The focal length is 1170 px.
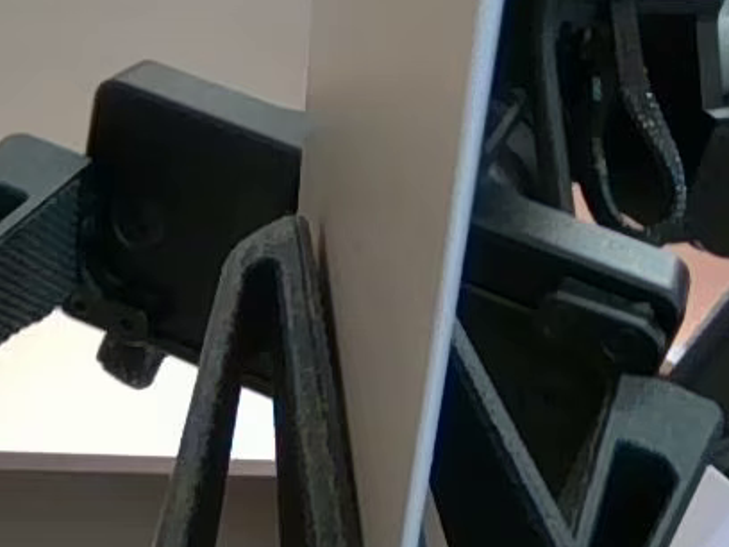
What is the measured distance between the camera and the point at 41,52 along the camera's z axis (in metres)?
1.164

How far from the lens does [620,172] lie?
32.5cm

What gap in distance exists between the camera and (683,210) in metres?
0.337

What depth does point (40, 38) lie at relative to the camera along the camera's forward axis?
3.792 ft

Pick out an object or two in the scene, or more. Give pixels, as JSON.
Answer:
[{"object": "sign", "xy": [411, 100]}]

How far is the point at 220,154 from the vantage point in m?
0.209

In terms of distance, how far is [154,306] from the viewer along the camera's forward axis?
225 mm

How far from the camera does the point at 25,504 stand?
1.258m

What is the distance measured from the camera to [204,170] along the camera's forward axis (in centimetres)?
21.1
